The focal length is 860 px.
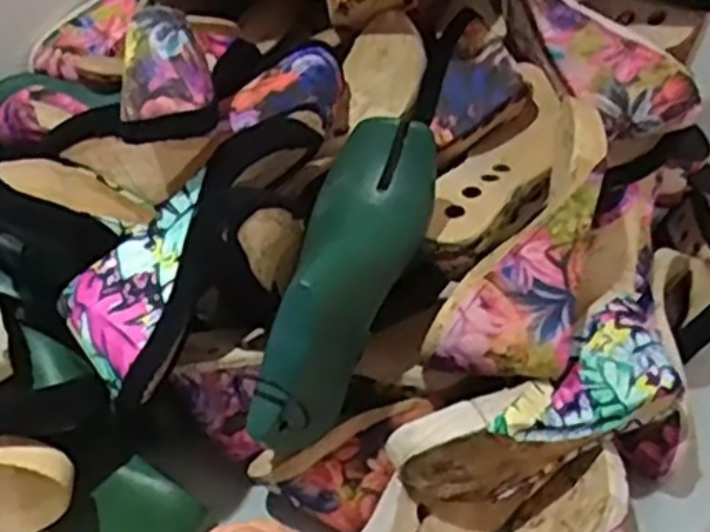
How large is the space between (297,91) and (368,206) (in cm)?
12.7

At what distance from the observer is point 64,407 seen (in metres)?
0.587

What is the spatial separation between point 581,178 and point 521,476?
0.211m

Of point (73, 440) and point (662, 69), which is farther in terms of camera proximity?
point (662, 69)

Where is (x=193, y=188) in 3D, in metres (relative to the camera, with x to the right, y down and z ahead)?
(-0.106, -0.051, 0.565)

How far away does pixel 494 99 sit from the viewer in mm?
693

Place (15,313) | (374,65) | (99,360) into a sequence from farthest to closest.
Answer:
1. (374,65)
2. (15,313)
3. (99,360)

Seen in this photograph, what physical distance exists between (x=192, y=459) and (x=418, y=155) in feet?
0.885

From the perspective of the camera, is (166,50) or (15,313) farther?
(15,313)

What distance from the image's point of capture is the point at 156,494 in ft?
1.879

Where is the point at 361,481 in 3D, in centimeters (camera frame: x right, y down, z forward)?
(0.5, 14.9, 59.7)

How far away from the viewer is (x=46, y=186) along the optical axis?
22.91 inches

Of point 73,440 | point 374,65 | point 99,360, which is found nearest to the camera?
point 99,360

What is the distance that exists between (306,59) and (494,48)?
156 mm

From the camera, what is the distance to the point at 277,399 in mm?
512

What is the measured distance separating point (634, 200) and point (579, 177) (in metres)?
0.143

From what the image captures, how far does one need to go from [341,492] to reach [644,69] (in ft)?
1.315

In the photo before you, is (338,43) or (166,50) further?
(338,43)

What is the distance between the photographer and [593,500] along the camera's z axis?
22.93 inches

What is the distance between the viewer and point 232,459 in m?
0.614

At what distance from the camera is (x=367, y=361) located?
642 mm

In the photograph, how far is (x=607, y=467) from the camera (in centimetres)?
58.7

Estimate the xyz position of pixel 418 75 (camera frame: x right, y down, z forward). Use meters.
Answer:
(0.051, -0.155, 0.695)
